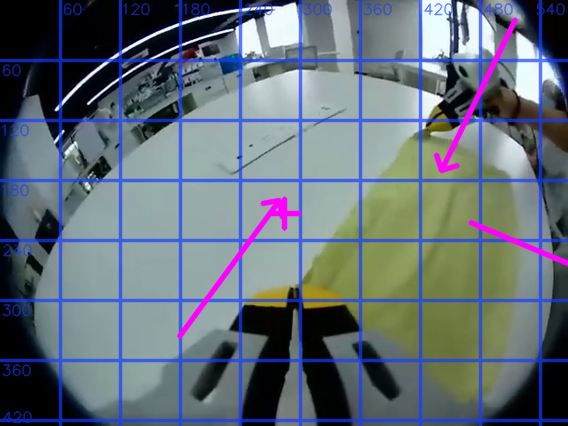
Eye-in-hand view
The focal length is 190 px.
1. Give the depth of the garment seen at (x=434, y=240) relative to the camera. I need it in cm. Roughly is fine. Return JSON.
{"estimate_cm": 15}
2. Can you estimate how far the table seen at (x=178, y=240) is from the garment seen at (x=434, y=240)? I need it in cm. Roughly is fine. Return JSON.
{"estimate_cm": 29}
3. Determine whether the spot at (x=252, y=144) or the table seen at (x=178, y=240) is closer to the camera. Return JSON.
{"estimate": "table seen at (x=178, y=240)"}
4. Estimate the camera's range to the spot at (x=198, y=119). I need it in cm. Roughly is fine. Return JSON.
{"estimate_cm": 52}
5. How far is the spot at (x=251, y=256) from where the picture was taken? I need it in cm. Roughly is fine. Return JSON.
{"estimate_cm": 17}
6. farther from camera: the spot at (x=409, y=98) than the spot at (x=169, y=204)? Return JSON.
{"estimate": true}
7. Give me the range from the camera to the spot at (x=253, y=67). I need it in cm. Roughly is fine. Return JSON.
{"estimate_cm": 188}
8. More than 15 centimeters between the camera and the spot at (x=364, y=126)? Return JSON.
{"estimate": true}
